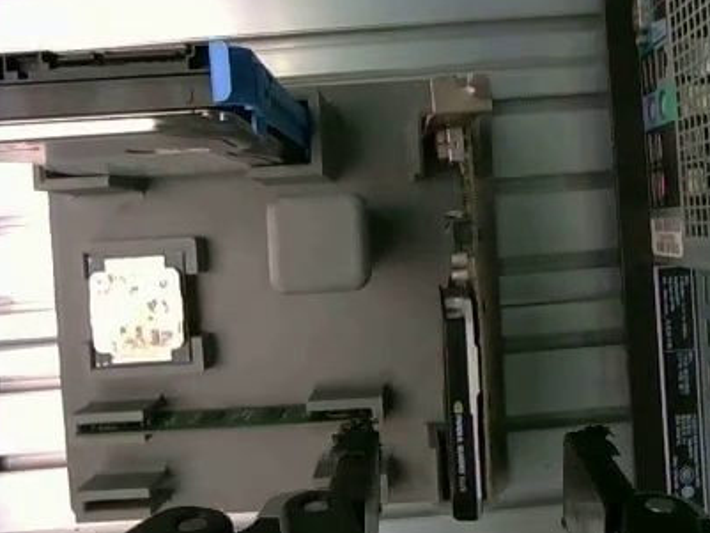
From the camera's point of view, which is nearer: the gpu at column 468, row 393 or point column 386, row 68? the gpu at column 468, row 393
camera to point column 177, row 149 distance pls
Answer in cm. 24.1 centimeters
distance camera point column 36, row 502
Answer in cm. 37.5 centimeters
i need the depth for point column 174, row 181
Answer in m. 0.350 meters
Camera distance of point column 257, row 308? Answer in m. 0.351 meters
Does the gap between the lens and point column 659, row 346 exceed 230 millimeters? yes
